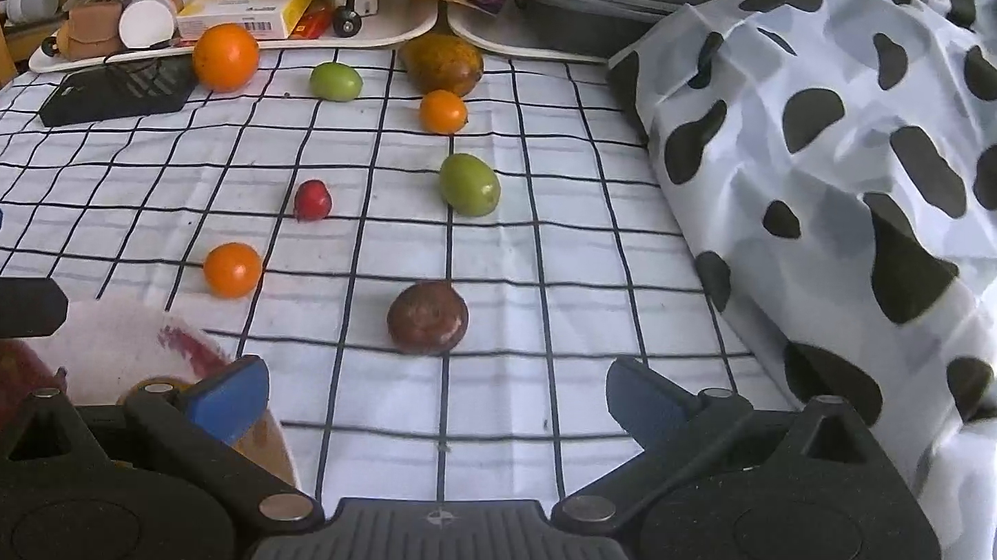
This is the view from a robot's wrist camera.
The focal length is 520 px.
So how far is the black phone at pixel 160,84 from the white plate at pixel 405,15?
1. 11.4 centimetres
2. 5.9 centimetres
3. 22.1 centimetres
3
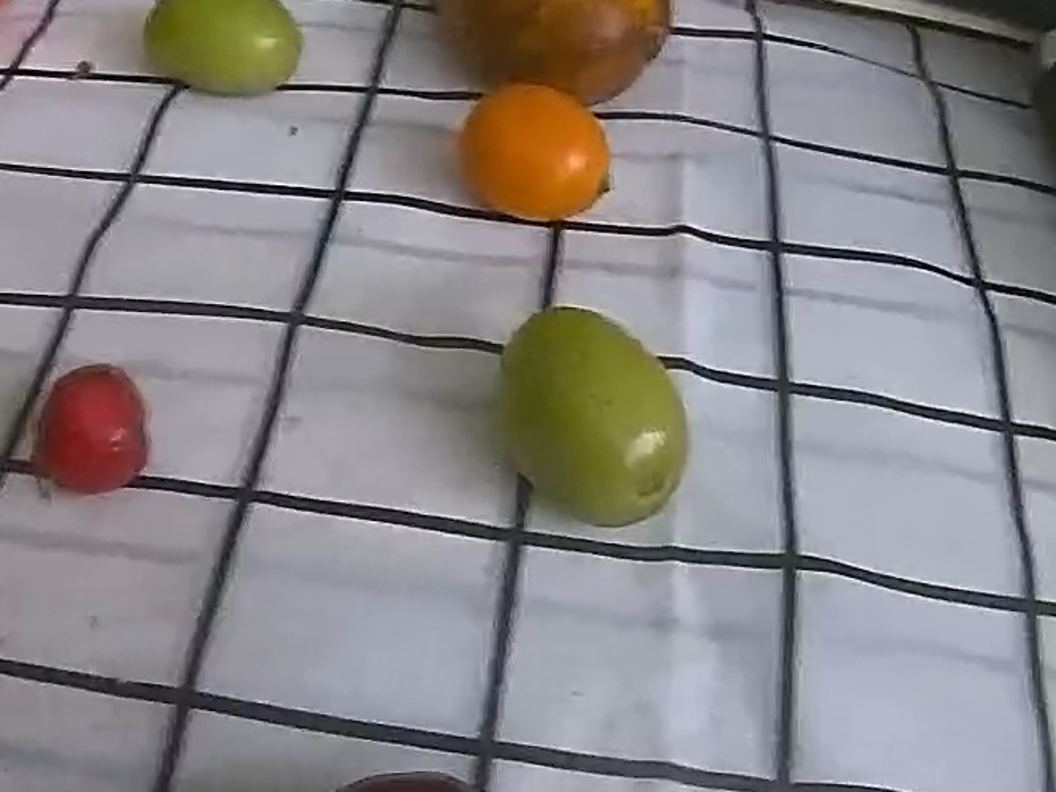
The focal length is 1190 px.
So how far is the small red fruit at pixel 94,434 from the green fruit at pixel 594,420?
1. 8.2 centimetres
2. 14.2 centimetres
1
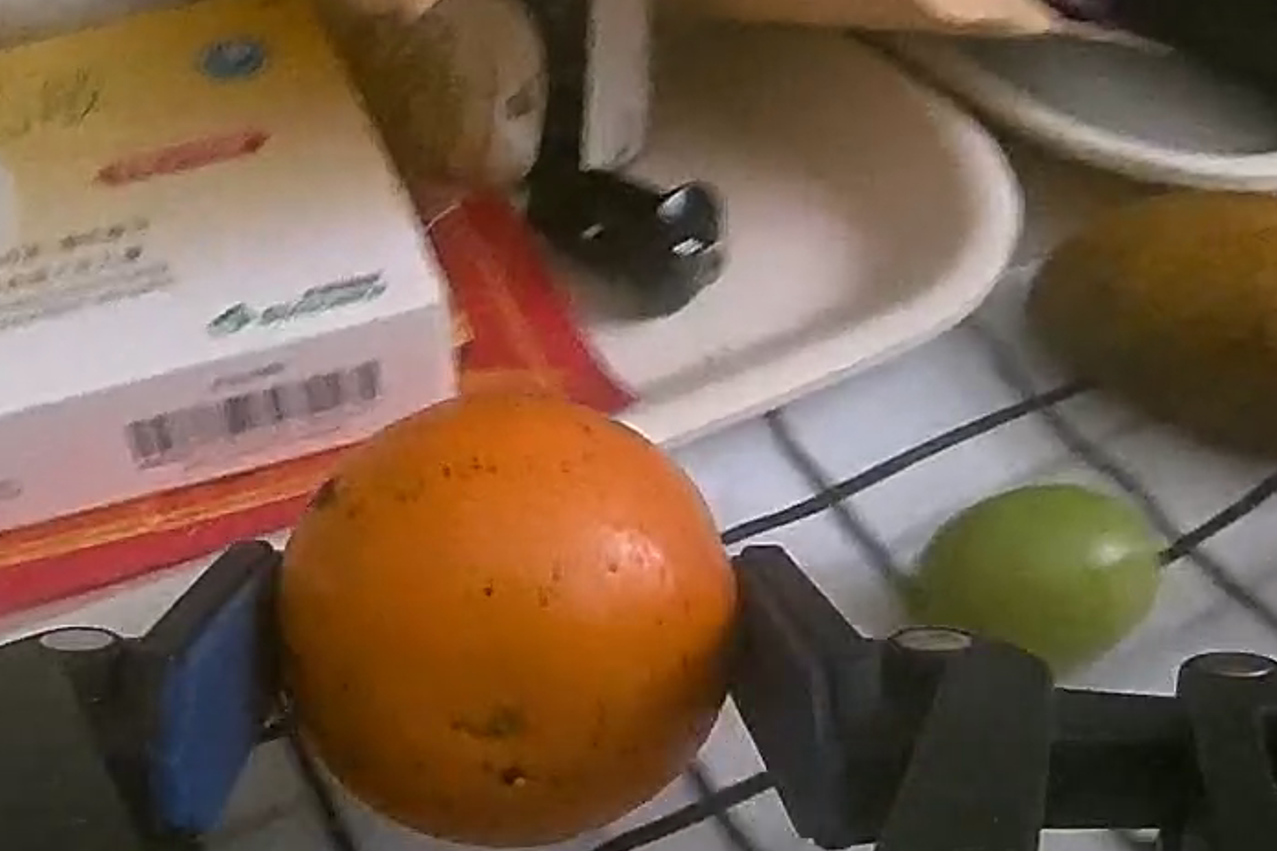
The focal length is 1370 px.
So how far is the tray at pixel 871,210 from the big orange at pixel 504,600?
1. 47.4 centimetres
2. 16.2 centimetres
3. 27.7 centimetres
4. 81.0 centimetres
2
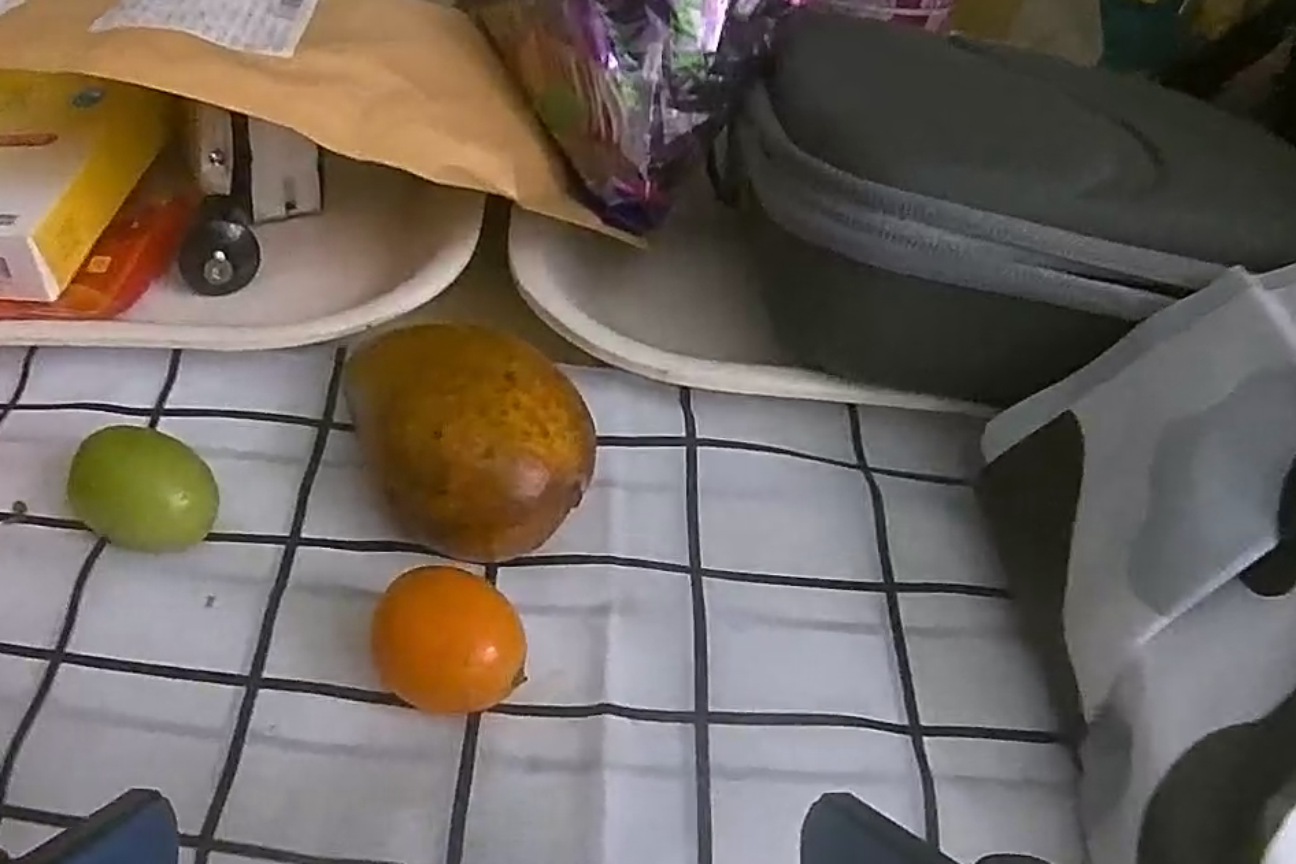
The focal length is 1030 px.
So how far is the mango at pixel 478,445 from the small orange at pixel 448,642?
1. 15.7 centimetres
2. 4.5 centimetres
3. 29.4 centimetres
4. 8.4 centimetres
2
